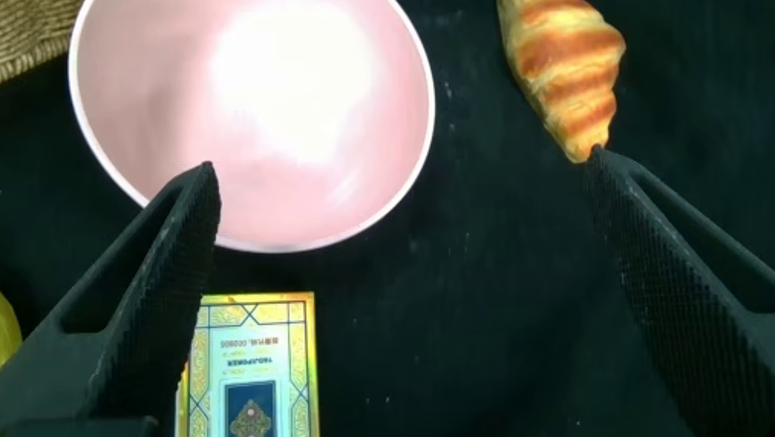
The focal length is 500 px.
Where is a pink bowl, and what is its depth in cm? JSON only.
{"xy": [250, 62], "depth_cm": 26.3}
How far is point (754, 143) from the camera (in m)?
0.409
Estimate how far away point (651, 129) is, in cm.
37.3
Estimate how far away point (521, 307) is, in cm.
28.9
